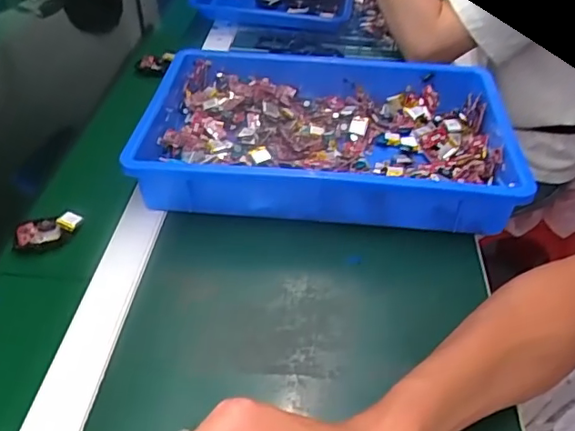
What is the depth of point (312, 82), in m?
0.58
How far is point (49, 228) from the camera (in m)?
0.52
